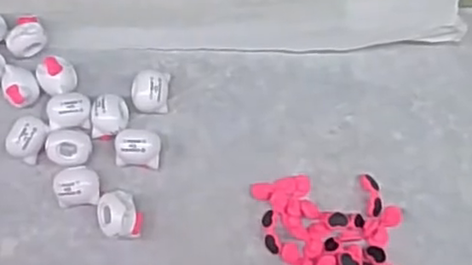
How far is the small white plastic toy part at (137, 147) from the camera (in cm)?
37.3
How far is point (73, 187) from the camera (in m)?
0.354
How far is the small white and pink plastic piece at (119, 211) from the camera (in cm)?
35.5
